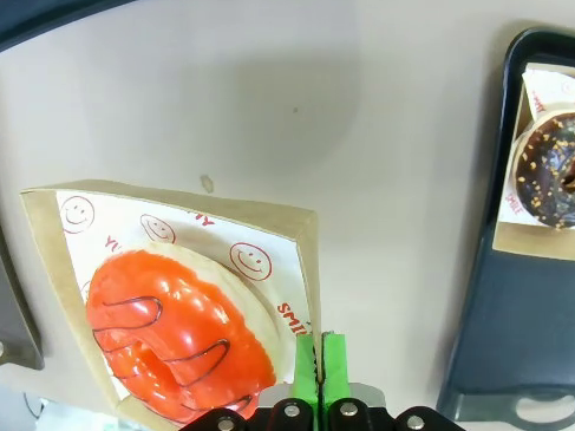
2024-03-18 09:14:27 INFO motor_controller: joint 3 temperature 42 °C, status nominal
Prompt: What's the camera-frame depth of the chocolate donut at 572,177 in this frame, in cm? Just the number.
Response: 26.8

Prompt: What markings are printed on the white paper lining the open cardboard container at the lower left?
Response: The white paper is printed with red smiling faces and red lettering.

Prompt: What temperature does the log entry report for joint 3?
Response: The log entry reports a temperature of 42 °C for joint 3.

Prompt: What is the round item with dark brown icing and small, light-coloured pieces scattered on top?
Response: It is a donut with chocolate-coloured icing.

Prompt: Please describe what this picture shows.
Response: A gripper with green fingertips is positioned at the edge of a cardboard container holding a donut with glossy orange-red icing, while a second donut with dark icing sits on a dark tray at the right.

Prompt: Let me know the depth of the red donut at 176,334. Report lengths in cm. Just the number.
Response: 13.3

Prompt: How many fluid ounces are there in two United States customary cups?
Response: There are 16 United States fluid ounces in two United States customary cups.

